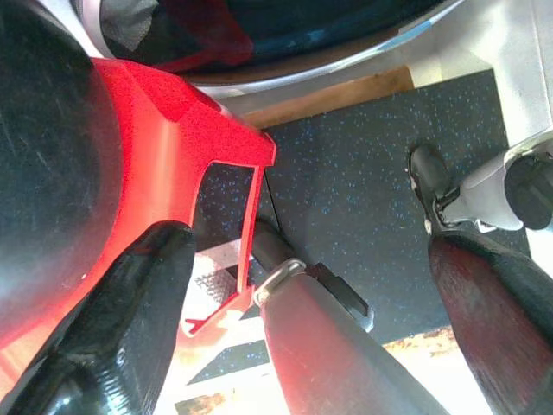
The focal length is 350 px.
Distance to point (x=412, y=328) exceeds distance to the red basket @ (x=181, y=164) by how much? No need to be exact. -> 0.46 m
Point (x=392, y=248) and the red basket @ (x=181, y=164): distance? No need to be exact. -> 0.54 m
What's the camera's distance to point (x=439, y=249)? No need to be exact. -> 0.10 m
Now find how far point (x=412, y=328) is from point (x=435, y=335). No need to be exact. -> 0.09 m
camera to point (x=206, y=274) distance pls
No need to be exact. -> 0.68 m
